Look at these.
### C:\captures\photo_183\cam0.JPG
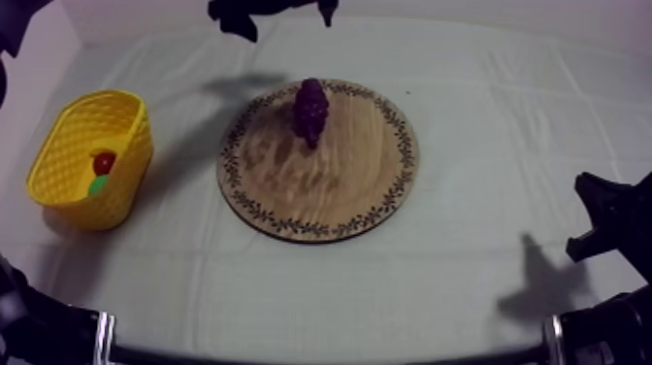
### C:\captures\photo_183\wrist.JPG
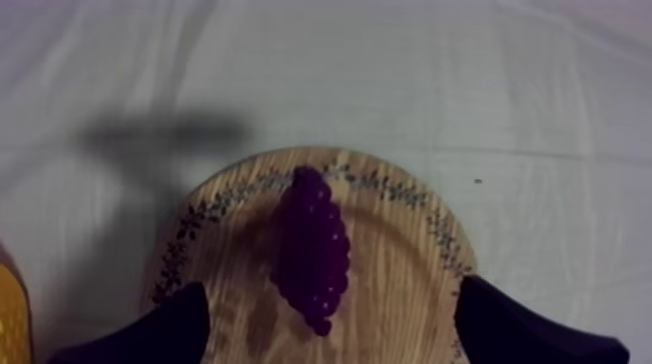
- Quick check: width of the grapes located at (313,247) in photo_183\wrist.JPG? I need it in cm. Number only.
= 7.1
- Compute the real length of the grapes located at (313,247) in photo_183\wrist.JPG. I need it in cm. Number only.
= 14.3
